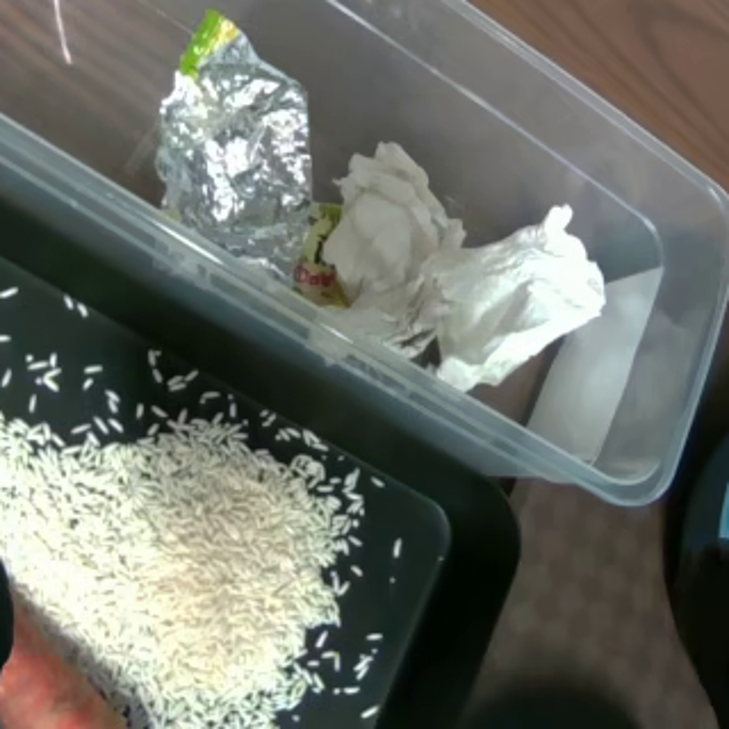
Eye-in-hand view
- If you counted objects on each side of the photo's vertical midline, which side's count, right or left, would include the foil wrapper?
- Left
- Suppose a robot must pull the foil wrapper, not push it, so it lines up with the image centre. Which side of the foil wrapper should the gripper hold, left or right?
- Right
